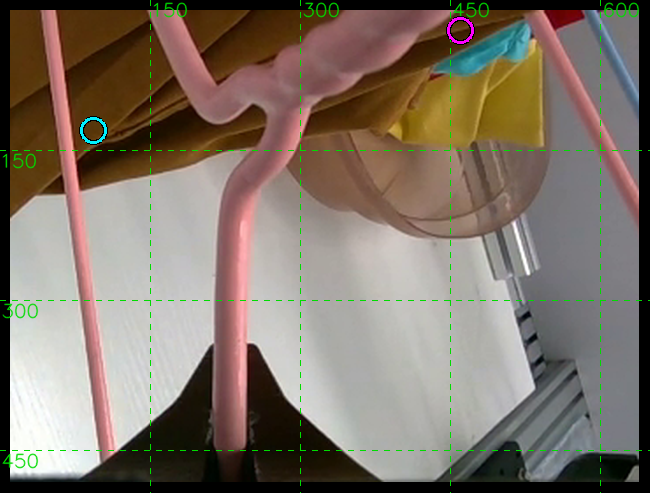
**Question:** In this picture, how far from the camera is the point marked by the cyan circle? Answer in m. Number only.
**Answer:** 0.238

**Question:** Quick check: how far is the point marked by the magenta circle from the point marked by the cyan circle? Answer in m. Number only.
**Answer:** 0.128

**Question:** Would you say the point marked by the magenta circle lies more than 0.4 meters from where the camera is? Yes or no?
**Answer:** No.

